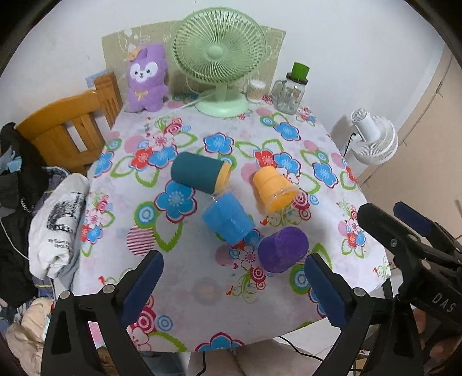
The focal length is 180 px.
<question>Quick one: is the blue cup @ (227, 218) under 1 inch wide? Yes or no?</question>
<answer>no</answer>
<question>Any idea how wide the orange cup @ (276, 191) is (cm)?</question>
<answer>6.0 centimeters or so.</answer>
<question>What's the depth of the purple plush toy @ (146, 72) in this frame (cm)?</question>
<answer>36.5 centimeters from the camera.</answer>
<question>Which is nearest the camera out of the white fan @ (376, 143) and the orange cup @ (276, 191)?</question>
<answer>Going with the orange cup.</answer>
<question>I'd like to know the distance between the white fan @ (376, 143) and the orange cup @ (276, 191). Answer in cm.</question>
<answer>About 71.7 centimeters apart.</answer>
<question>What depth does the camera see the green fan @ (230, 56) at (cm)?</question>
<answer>28.4 centimeters or so.</answer>
